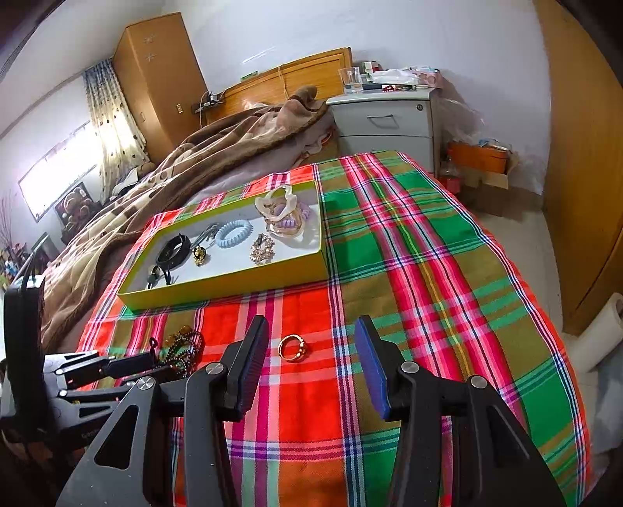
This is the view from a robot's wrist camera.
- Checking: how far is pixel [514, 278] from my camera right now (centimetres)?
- 15.2 centimetres
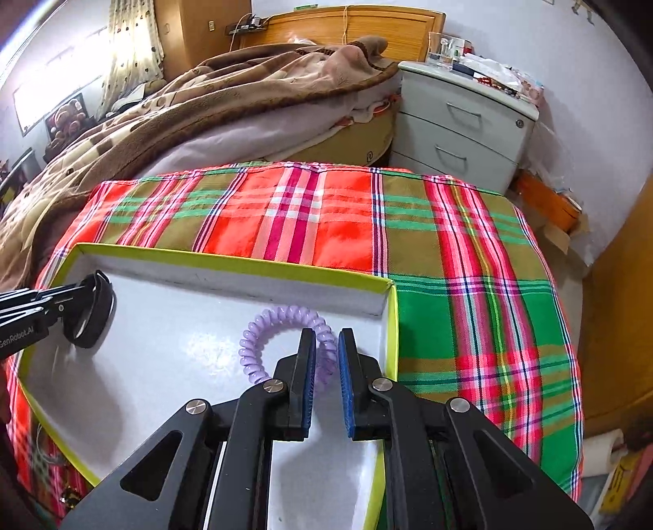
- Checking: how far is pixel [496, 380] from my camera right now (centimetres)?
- 11.4 centimetres
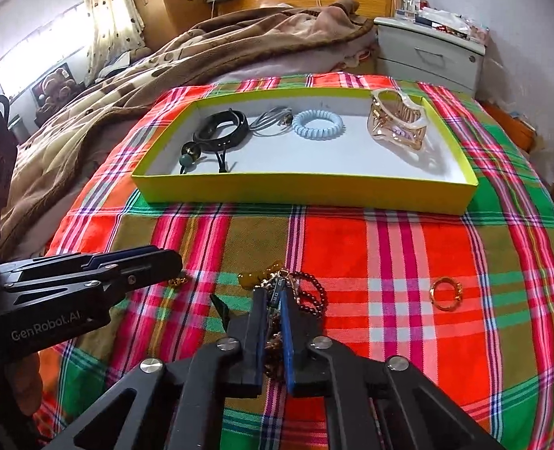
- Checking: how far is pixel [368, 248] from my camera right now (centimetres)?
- 15.0 centimetres
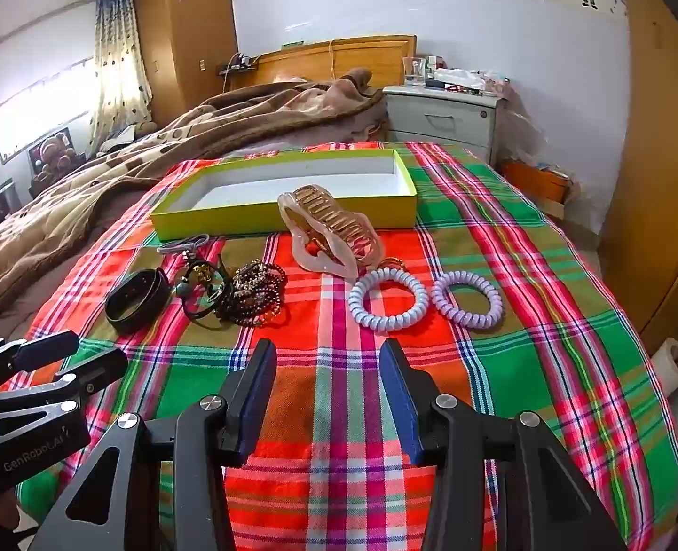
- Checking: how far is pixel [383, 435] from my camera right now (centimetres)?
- 12.3 centimetres
